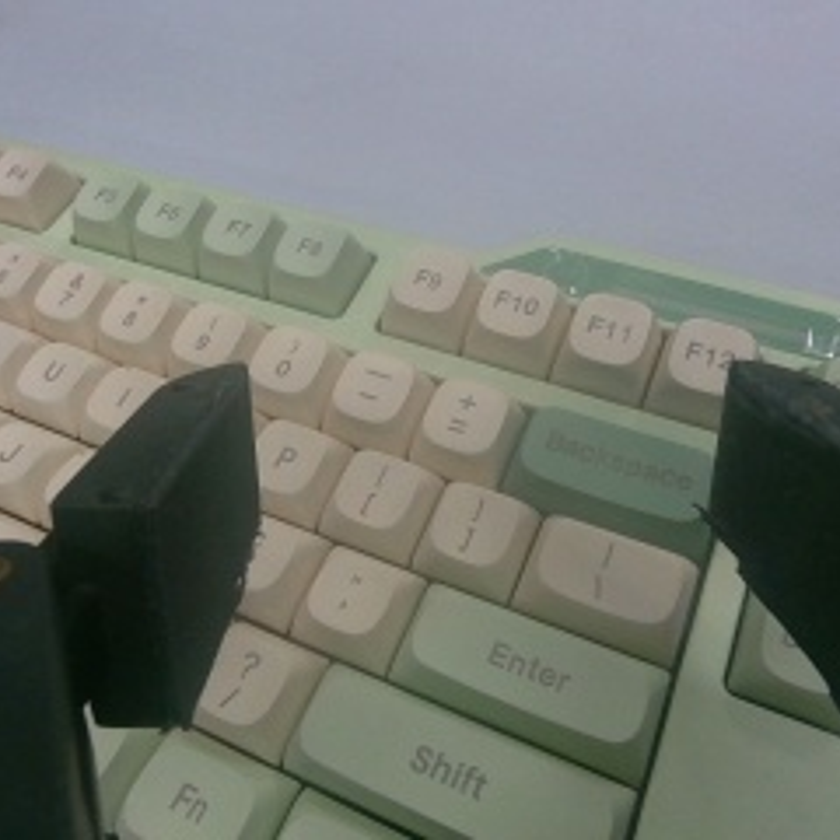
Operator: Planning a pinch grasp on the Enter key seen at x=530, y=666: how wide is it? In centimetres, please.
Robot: Approximately 1.6 centimetres.
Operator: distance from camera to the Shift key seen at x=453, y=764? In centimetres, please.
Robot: The depth is 10.9 centimetres.
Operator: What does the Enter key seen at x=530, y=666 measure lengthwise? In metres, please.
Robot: Roughly 0.040 metres.
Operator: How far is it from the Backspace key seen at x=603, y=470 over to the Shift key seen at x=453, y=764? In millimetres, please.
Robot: They're about 53 millimetres apart.
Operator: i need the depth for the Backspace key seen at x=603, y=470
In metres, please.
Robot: 0.130 metres from the camera.
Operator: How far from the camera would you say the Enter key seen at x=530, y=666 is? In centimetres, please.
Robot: 11.6 centimetres.
